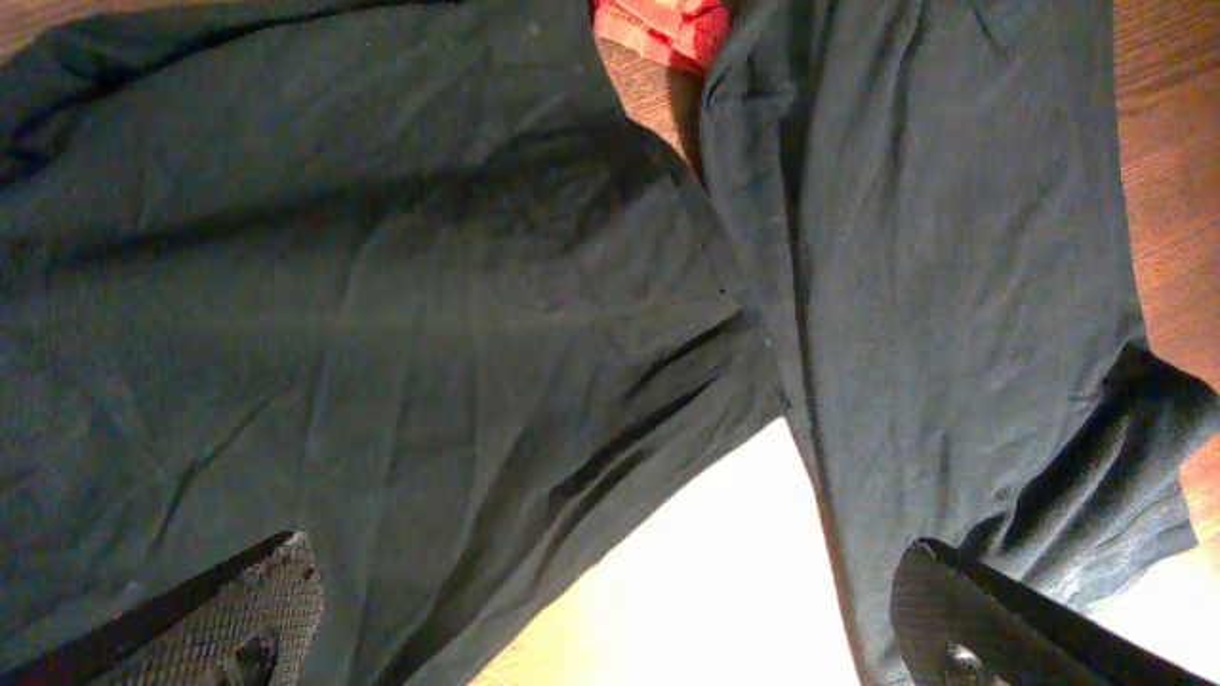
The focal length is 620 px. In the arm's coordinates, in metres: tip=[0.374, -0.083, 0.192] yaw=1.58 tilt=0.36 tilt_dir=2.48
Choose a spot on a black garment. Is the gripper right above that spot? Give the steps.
Black garment: at (912, 136)
Where the gripper would land: (508, 354)
Gap right in the picture ≈ 0.194 m
Gap up in the picture ≈ 0.103 m
Picture right, in the arm's axes = (cos(yaw), sin(yaw)) = (cos(1.58), sin(1.58)) = (-0.009, 1.000)
Picture up, in the arm's axes = (-sin(yaw), cos(yaw)) = (-1.000, -0.009)
Move = gap right · picture right + gap up · picture up = 0.194 · (-0.009, 1.000) + 0.103 · (-1.000, -0.009) = (-0.105, 0.193) m
Goal = tip + move = (0.374, -0.083) + (-0.105, 0.193) = (0.269, 0.110) m
Distance to move = √((-0.105)² + 0.193²) = 0.220 m
Lined up (within 0.02 m)? 0.220 ≥ 0.02, so no
